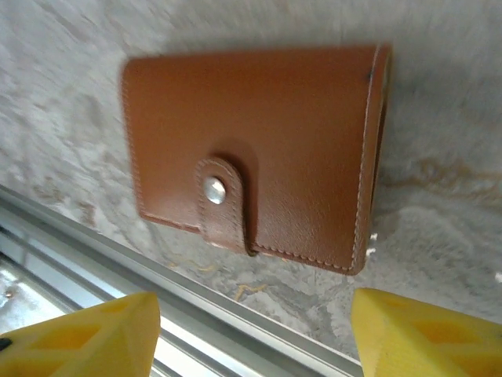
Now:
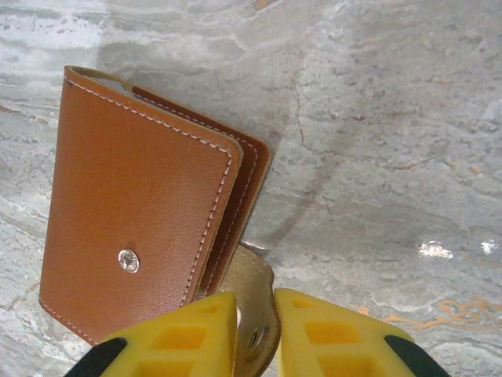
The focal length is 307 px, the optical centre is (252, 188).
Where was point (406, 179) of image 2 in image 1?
[431, 12]
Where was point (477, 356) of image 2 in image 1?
[438, 226]
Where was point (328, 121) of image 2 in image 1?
out of view
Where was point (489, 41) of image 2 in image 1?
out of view
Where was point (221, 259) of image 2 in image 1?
moved
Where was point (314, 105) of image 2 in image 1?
out of view
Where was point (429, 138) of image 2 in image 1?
out of view
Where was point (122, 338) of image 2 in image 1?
on the gripper
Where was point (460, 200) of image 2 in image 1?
[480, 44]
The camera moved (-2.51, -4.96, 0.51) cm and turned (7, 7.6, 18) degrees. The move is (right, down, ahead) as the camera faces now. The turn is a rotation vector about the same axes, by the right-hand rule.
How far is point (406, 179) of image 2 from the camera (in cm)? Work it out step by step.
Match in image 1: (431, 12)
Lens distortion: small
With the camera's turn undone = (431, 12) rotated by (-7, -7.6, -18) degrees = (322, 31)
Shift in y = 31 - 179 = -148 px
Pixels from centre = 31 - 188 = -157 px
Depth = (focal length * move down - pixels from centre * move ahead) / shift = (307 * (-4.96) - (-157) * 0.51) / (-148) = (-1522.72 - (-80.07)) / (-148) = -1442.65 / (-148) = 9.7 cm
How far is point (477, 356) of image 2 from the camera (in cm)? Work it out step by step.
Match in image 1: (438, 226)
Lens distortion: small
With the camera's turn undone = (438, 226) rotated by (-7, -7.6, -18) degrees = (396, 210)
Shift in y = 210 - 356 = -146 px
Pixels from centre = 210 - 188 = 22 px
Depth = (focal length * move down - pixels from centre * move ahead) / shift = (307 * (-4.96) - 22 * 0.51) / (-146) = (-1522.72 - 11.22) / (-146) = -1533.94 / (-146) = 10.5 cm
